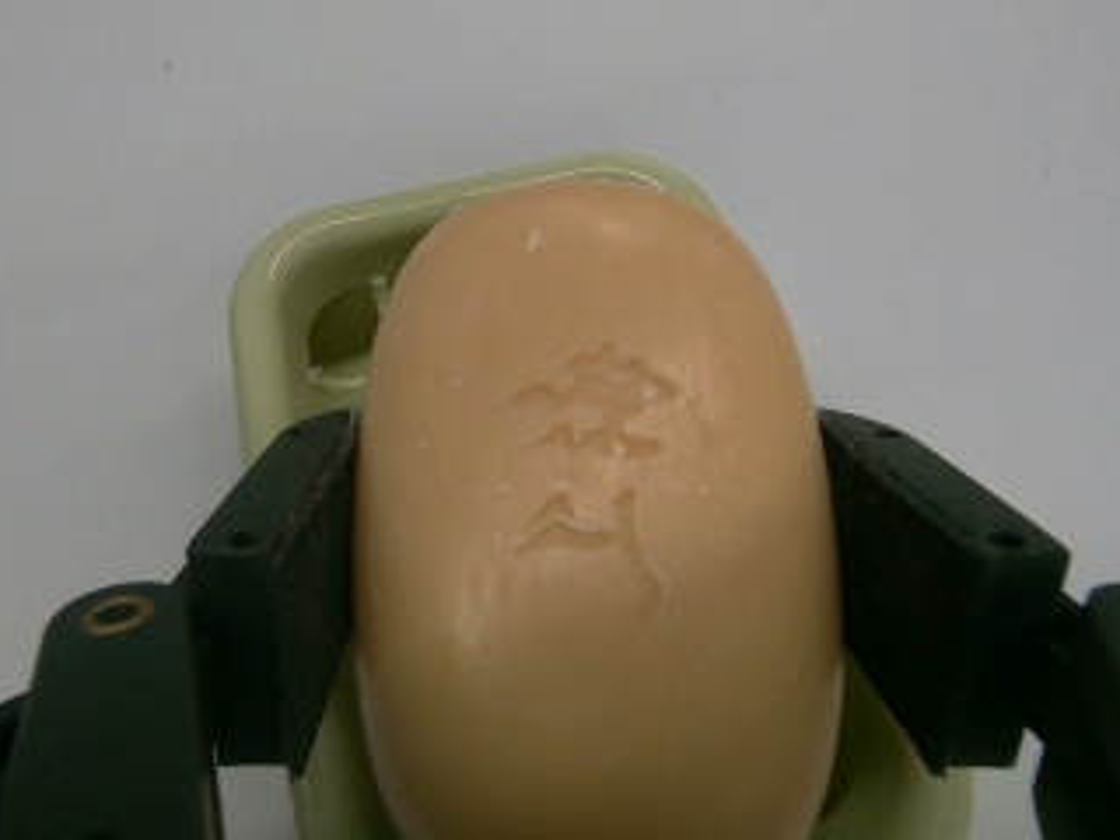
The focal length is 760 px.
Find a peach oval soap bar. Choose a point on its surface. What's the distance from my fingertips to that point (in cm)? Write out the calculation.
Where the fingertips would meet: at (569, 470), depth ≈ 11.4 cm
Peach oval soap bar: at (600, 652), depth ≈ 7.2 cm
Ahead = object depth - fingertip depth = 7.2 - 11.4 = -4.2 cm
Right of the fingertips ≈ -0.1 cm
Down from the fingertips ≈ 1.4 cm
Total distance = √(ahead² + right² + down²) = √((-4.2)² + (-0.1)² + 1.4²) = 4.4 cm
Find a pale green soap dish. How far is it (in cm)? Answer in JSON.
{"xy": [320, 271], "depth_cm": 12.9}
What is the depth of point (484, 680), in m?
0.07
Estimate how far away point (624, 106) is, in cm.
18.1
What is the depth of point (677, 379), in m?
0.08
